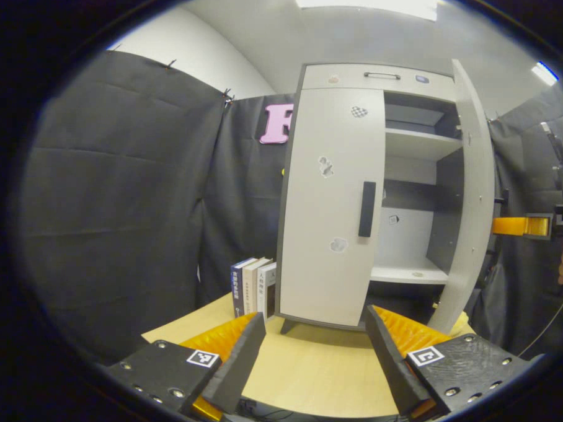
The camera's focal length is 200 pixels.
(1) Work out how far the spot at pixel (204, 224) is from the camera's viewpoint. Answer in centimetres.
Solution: About 135.0cm from the camera.
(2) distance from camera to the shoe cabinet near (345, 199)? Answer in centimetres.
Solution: The camera is 52.5cm from the shoe cabinet near (345, 199).
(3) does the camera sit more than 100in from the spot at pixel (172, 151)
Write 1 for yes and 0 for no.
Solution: 0
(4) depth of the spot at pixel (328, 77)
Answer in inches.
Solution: The spot at pixel (328, 77) sits about 20.9in away.
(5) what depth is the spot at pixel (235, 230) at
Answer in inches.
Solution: That's 50.4in.
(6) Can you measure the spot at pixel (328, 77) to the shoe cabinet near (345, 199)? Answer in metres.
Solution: Straight line: 0.498m.
